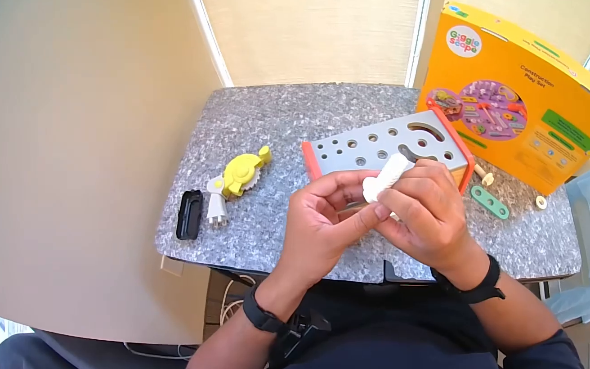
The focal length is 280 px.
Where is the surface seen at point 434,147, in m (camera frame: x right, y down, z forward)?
(0.211, -0.060, 0.381)

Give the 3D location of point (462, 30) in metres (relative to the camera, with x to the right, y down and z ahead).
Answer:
(0.260, -0.263, 0.340)

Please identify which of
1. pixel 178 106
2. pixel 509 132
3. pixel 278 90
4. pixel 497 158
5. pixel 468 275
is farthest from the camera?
pixel 178 106

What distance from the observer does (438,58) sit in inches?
16.63

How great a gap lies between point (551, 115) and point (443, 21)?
0.853ft

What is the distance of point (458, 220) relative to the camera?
20.7 centimetres

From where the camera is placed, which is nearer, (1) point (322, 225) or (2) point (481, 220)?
(1) point (322, 225)

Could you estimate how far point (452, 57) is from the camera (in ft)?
1.308

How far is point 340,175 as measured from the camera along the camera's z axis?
0.267 meters

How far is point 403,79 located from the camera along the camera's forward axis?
41.03 inches

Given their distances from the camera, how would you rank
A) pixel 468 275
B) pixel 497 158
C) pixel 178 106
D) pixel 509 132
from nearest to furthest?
pixel 468 275
pixel 509 132
pixel 497 158
pixel 178 106

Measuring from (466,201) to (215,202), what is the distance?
1.658ft

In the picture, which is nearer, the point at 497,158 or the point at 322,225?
the point at 322,225

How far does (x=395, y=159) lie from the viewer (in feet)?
0.756

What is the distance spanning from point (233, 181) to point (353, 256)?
27.4cm

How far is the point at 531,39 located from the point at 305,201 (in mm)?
449

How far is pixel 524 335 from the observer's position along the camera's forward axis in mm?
218

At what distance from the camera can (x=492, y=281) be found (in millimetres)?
246

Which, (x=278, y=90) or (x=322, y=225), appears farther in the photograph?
(x=278, y=90)

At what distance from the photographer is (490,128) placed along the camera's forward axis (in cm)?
44.5

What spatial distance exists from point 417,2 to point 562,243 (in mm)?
873

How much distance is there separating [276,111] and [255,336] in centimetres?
52.8

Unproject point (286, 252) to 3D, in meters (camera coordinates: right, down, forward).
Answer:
(-0.009, 0.068, 0.274)
